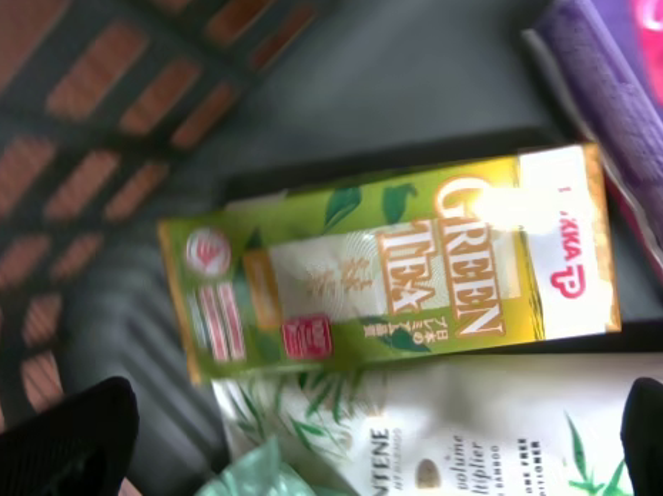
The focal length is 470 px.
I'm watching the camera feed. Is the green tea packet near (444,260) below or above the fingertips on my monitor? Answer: Above.
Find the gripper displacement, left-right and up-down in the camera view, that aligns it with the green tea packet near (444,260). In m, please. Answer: Right by 0.021 meters, then up by 0.009 meters.
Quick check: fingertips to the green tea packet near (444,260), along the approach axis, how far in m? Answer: Roughly 0.046 meters.
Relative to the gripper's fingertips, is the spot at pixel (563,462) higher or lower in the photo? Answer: Lower.
